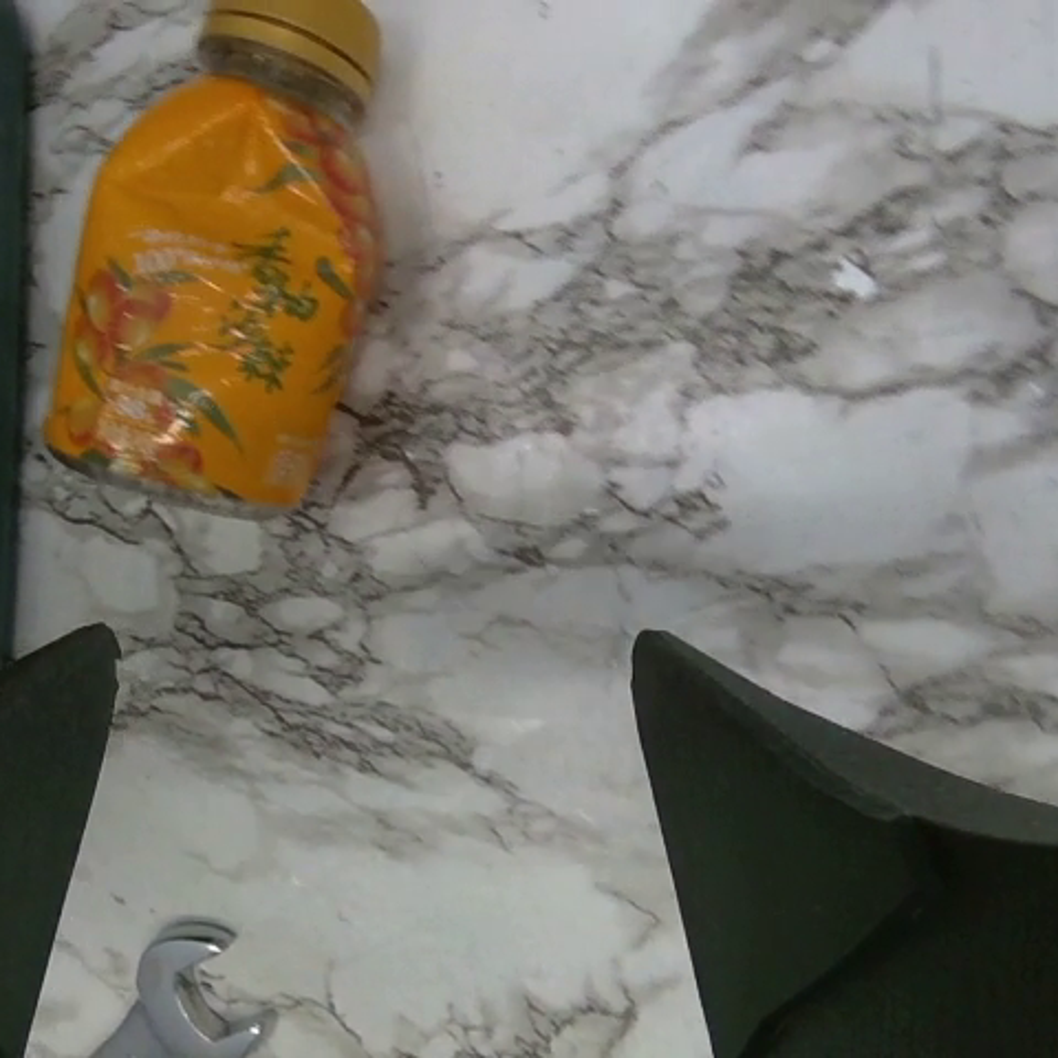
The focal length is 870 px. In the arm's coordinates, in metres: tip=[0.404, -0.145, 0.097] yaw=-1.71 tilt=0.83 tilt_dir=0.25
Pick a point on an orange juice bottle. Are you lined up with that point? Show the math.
Orange juice bottle: at (225, 276)
Going straight down, the gripper lands at: (504, 577)
Offset right in the picture: about -0.046 m
Offset up in the picture: about 0.070 m
Picture right, in the arm's axes = (cos(yaw), sin(yaw)) = (cos(-1.71), sin(-1.71)) = (-0.139, -0.990)
Picture up, in the arm's axes = (-sin(yaw), cos(yaw)) = (0.990, -0.139)
Move = offset right * picture right + offset up * picture up = -0.046 * (-0.139, -0.990) + 0.070 * (0.990, -0.139) = (0.076, 0.036) m
Target = tip + move = (0.404, -0.145) + (0.076, 0.036) = (0.480, -0.109) m
Length of the move = sqrt(0.076^2 + 0.036^2) = 0.084 m
Lined up (within 0.02 m)? 0.084 >= 0.02, so no
